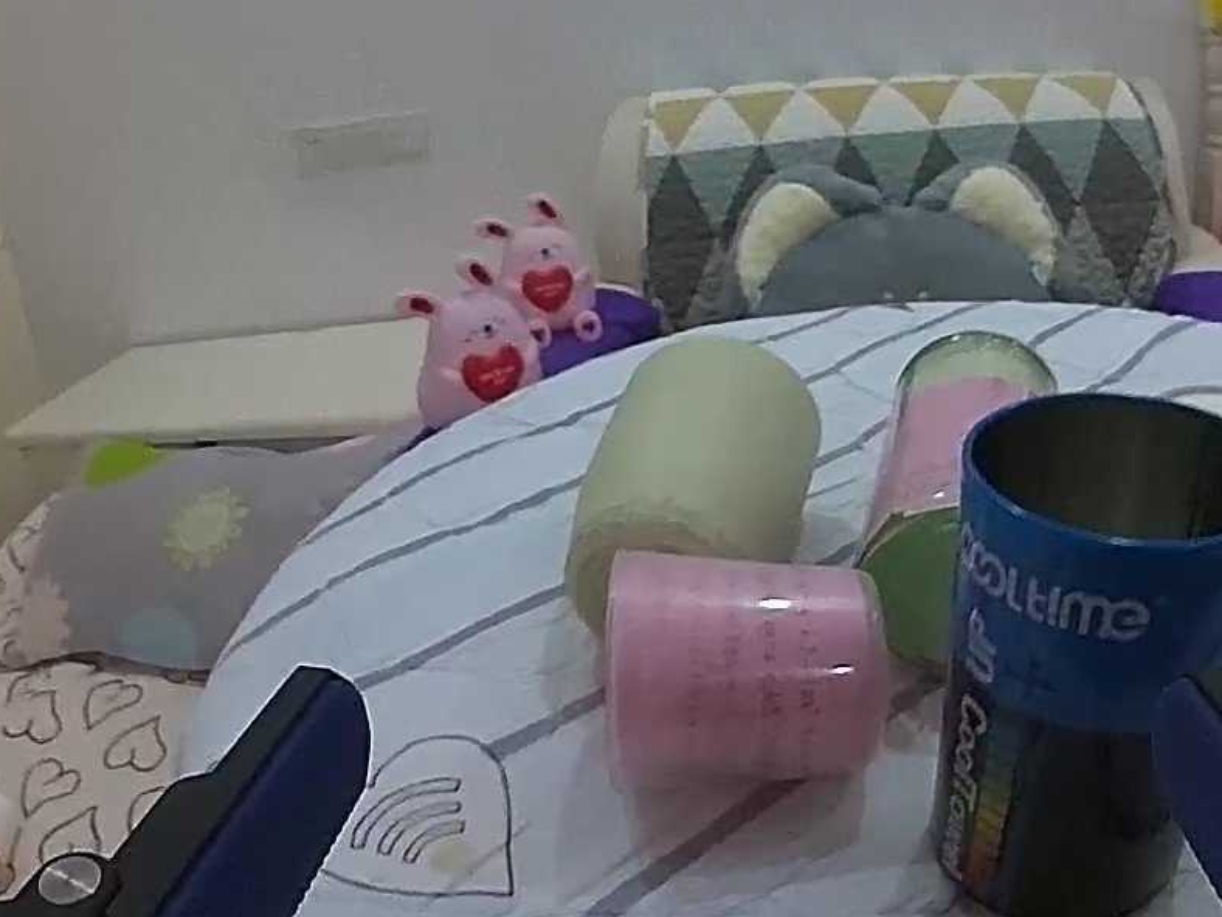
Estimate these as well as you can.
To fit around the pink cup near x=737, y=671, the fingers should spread 6.8 centimetres.
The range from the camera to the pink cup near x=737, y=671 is 21.9 centimetres.
